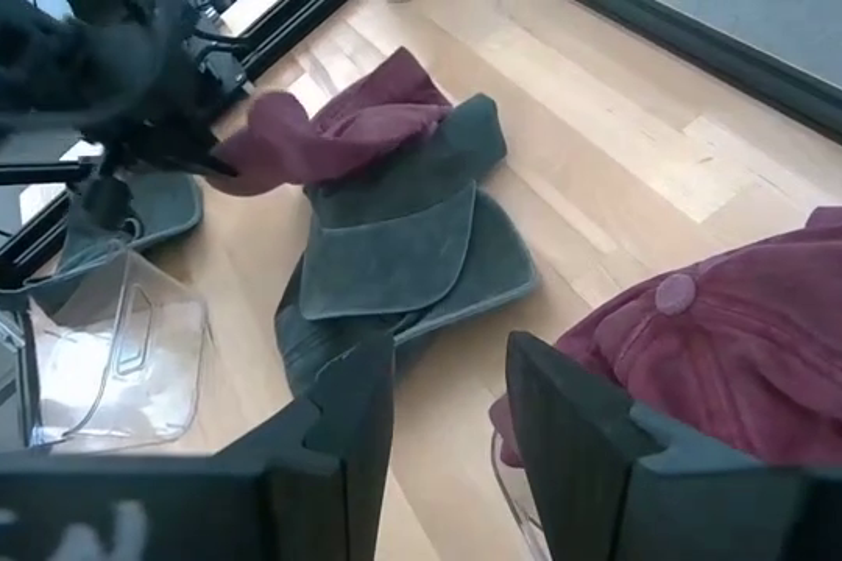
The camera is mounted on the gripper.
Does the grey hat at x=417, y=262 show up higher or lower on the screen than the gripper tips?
higher
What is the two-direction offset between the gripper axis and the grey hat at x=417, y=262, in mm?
1mm to the left / 69mm down
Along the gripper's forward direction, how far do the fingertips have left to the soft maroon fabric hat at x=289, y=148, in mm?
300mm
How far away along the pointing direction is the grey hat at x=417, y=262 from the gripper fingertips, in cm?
27.5cm
